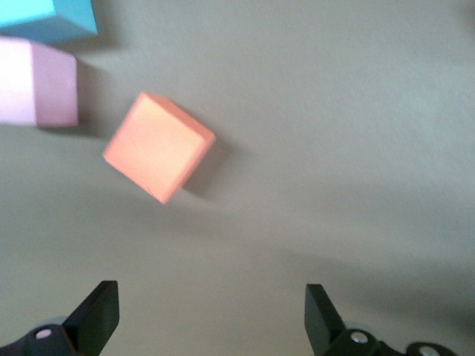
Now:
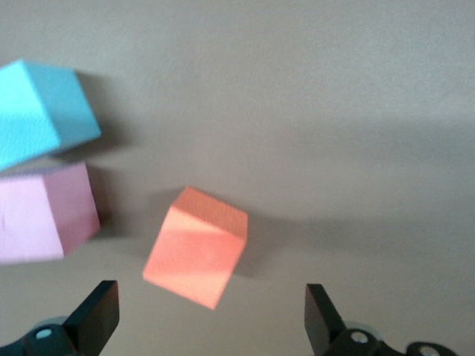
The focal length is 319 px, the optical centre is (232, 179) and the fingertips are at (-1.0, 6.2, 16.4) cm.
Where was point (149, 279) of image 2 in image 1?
[108, 162]
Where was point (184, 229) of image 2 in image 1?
[150, 118]
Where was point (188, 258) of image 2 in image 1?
[149, 147]
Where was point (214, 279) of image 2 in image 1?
[168, 171]
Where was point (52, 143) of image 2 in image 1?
[46, 11]
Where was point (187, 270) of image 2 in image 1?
[145, 159]
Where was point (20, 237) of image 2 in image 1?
out of view
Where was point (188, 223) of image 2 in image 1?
[155, 112]
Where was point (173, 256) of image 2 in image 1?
[135, 143]
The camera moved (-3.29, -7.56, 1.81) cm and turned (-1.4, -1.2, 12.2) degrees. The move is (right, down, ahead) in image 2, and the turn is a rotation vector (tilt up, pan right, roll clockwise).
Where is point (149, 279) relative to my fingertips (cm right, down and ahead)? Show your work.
In image 1: (108, 162)
Lens distortion: small
Corrected for the turn = (108, 162) rotated by (1.4, 1.2, -12.2) degrees = (114, 180)
Disparity in y = 180 - 279 = -99 px
Pixels from centre = 180 - 179 = 1 px
Depth = (focal length × move down - pixels from centre × move ahead) / disparity = (319 × (-7.56) - 1 × 1.81) / (-99) = (-2411.64 - 1.81) / (-99) = -2413.45 / (-99) = 24.4 cm
Right of the camera = (x - centre x) × depth / focal length = (149 - 232) × 24.4 / 319 = -6.3 cm
Down from the camera = (y - centre y) × depth / focal length = (279 - 179) × 24.4 / 319 = 7.6 cm
Offset = (right, down, depth) - fingertips = (-6.3, 7.6, 24.4) - (-1.0, 6.2, 16.4) = (-5.3, 1.4, 8.0) cm
Between the fingers? no
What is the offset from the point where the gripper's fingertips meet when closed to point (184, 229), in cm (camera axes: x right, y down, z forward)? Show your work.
In image 1: (150, 118)
Lens distortion: small
Corrected for the turn = (150, 118) rotated by (1.4, 1.2, -12.2) degrees = (145, 128)
Disparity in y = 128 - 229 = -101 px
Pixels from centre = 128 - 179 = -51 px
Depth = (focal length × move down - pixels from centre × move ahead) / disparity = (319 × (-7.56) - (-51) × 1.81) / (-101) = (-2411.64 - (-92.31)) / (-101) = -2319.33 / (-101) = 23.0 cm
Right of the camera = (x - centre x) × depth / focal length = (184 - 232) × 23.0 / 319 = -3.5 cm
Down from the camera = (y - centre y) × depth / focal length = (229 - 179) × 23.0 / 319 = 3.6 cm
Offset = (right, down, depth) - fingertips = (-3.5, 3.6, 23.0) - (-1.0, 6.2, 16.4) = (-2.5, -2.6, 6.6) cm
Between the fingers? no
